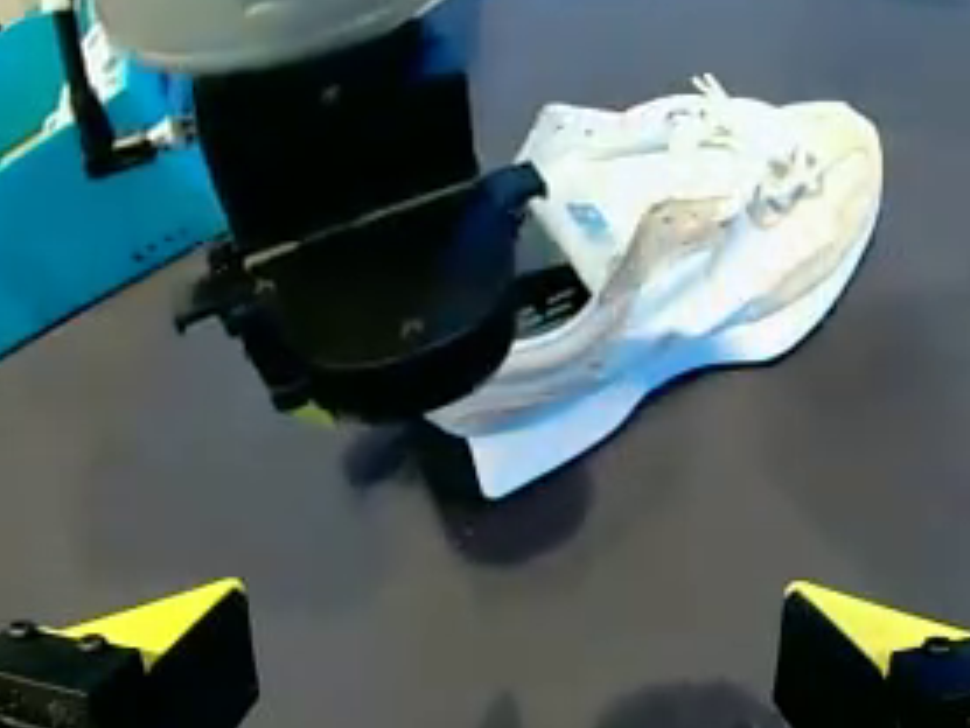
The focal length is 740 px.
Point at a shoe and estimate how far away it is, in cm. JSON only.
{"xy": [712, 218], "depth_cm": 29.6}
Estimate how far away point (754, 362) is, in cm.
35.4
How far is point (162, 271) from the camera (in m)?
0.50
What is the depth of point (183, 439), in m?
0.41
